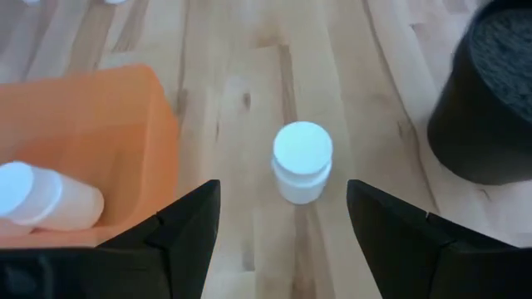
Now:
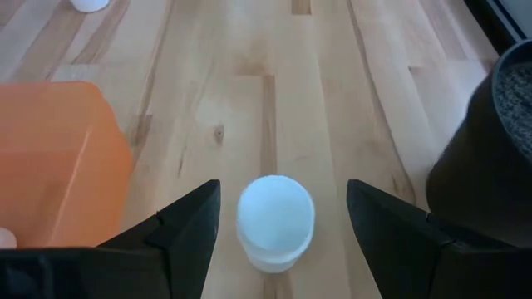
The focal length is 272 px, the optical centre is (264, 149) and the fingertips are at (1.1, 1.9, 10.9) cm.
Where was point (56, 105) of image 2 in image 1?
[118, 87]
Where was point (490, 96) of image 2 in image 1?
[468, 52]
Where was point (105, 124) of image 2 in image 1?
[160, 98]
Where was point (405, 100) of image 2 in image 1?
[408, 55]
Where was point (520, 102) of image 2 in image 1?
[498, 46]
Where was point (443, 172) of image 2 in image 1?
[439, 118]
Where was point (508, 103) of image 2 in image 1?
[487, 47]
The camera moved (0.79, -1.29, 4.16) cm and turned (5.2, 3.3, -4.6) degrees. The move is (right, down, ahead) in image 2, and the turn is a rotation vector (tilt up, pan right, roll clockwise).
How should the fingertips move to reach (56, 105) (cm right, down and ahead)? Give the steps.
Match in image 1: (118, 87)
Lens distortion: small
With the camera's turn undone = (118, 87) rotated by (-5.2, -3.3, 4.6) degrees = (105, 99)
Shift in x = 105 - 56 = 49 px
Pixels from centre = 105 - 264 = -159 px
Depth = (focal length * move right - pixels from centre * move ahead) / shift = (272 * 0.79 - (-159) * 4.16) / 49 = (214.88 - (-661.44)) / 49 = 876.32 / 49 = 17.9 cm
Right of the camera: about -13.9 cm
Down from the camera: about -2.9 cm
From the fingertips = (right, down, depth) - fingertips = (-13.9, -2.9, 17.9) - (1.1, 1.9, 10.9) = (-15.0, -4.8, 7.0) cm
Between the fingers? no
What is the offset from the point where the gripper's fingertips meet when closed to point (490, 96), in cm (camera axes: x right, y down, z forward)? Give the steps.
Match in image 1: (468, 52)
Lens distortion: small
With the camera's turn undone = (468, 52) rotated by (-5.2, -3.3, 4.6) degrees = (446, 97)
Shift in x = 446 - 490 = -44 px
Pixels from centre = 446 - 264 = 182 px
Depth = (focal length * move right - pixels from centre * move ahead) / shift = (272 * 0.79 - 182 * 4.16) / (-44) = (214.88 - 757.12) / (-44) = -542.24 / (-44) = 12.3 cm
Right of the camera: about 10.4 cm
Down from the camera: about -2.4 cm
From the fingertips = (right, down, depth) - fingertips = (10.4, -2.4, 12.3) - (1.1, 1.9, 10.9) = (9.3, -4.3, 1.4) cm
Between the fingers? no
